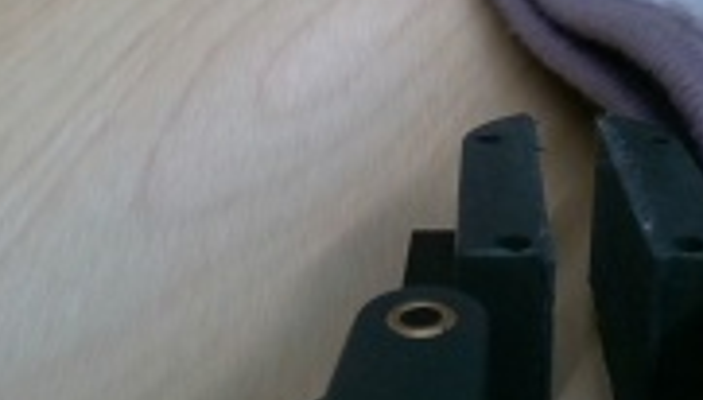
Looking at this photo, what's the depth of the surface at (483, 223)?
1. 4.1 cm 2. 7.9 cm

2

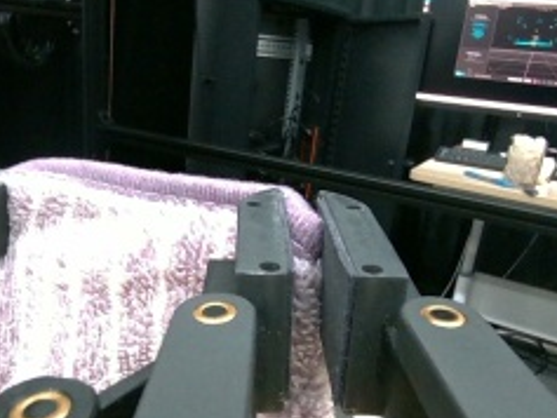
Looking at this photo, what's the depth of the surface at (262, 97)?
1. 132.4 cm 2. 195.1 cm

2

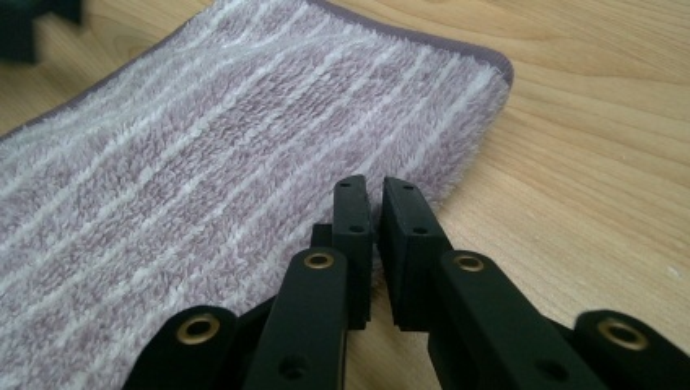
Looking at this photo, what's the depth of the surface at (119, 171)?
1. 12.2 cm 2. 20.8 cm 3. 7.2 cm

1

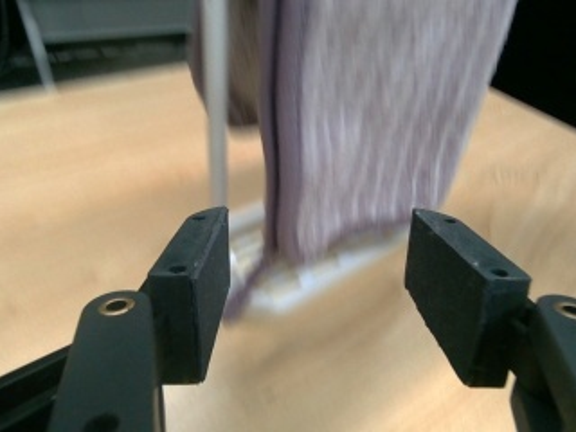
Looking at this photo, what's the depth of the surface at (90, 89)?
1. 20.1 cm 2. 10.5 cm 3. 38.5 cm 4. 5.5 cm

3

